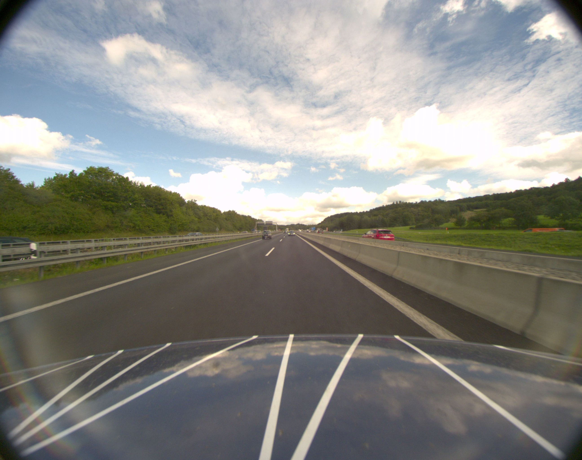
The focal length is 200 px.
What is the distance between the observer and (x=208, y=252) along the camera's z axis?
16.7 metres

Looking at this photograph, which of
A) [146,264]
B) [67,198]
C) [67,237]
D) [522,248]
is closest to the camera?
[146,264]

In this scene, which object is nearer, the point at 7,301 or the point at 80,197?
the point at 7,301

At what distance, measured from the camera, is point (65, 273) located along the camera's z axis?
826cm

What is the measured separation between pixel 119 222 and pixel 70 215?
25.8 ft

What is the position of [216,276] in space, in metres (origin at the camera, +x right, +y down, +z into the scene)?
(-2.85, 1.68, 7.69)

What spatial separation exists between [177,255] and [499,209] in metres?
109

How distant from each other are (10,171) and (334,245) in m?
51.4

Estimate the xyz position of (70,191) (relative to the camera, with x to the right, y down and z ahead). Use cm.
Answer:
(-3842, -706, 3540)

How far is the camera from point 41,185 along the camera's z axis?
37274 mm

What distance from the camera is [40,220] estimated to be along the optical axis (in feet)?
88.8

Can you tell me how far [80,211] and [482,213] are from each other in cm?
11735

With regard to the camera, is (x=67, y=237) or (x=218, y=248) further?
(x=67, y=237)

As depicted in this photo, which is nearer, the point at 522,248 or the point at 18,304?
the point at 18,304

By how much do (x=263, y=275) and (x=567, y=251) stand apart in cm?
2456

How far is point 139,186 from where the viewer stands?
1925 inches

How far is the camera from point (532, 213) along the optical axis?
227ft

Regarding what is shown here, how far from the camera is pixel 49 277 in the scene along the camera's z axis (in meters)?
8.39

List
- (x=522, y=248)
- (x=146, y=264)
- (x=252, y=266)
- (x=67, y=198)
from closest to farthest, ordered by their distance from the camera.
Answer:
(x=252, y=266)
(x=146, y=264)
(x=522, y=248)
(x=67, y=198)

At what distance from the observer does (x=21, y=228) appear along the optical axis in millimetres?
25042

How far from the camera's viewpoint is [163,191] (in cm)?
5557

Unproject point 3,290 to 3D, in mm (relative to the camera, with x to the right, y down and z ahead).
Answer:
(-9175, 1865, 6497)

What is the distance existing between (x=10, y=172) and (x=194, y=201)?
141 feet
